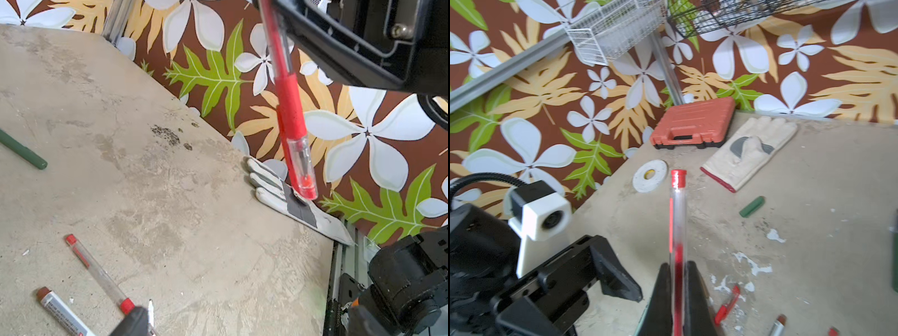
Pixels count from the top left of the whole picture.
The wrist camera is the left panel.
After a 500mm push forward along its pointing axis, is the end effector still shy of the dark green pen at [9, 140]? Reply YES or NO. NO
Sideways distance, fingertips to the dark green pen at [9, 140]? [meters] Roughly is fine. 0.27m to the left
